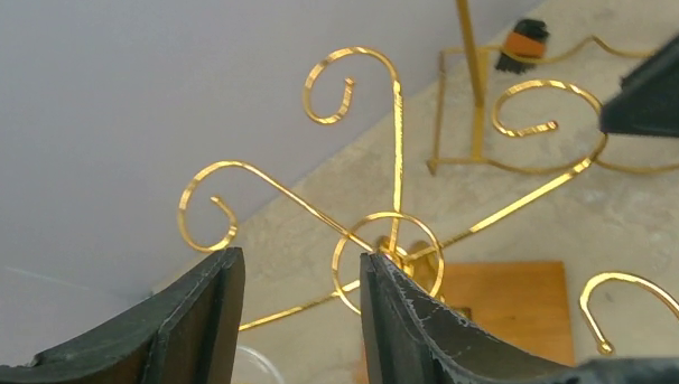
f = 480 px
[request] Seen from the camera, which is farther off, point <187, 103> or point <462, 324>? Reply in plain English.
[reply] I think point <187, 103>.
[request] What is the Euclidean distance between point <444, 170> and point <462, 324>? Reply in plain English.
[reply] Approximately 52.4 cm.
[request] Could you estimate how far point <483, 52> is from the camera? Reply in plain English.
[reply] I'd say 63.1 cm.
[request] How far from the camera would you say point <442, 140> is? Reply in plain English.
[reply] About 61.5 cm.
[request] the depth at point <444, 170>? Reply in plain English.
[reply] Its depth is about 60.0 cm.
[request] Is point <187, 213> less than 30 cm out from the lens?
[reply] no
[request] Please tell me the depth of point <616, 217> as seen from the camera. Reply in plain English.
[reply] Roughly 51.4 cm from the viewpoint.
